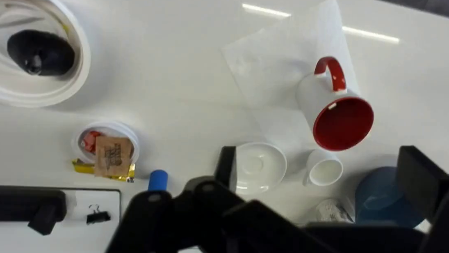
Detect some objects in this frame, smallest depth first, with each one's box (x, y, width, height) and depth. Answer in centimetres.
black computer mouse: [7, 30, 68, 46], 33.1 cm
white and red mug: [296, 57, 78, 94], 44.3 cm
white bowl: [71, 121, 69, 43], 44.6 cm
brown paper packet: [94, 136, 38, 41], 45.3 cm
yellow wrapper: [72, 159, 63, 24], 46.0 cm
blue cap: [148, 170, 20, 21], 49.7 cm
white saucer: [236, 143, 51, 52], 54.7 cm
small white cup: [303, 149, 41, 37], 54.8 cm
blue cup: [355, 167, 69, 61], 65.4 cm

